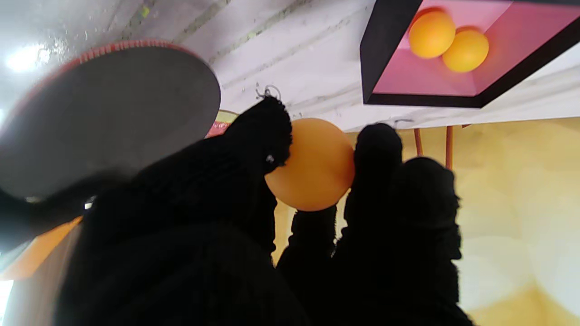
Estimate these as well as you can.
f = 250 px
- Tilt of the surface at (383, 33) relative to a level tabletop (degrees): 89°
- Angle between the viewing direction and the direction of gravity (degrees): 74°
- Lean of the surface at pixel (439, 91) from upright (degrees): 5°
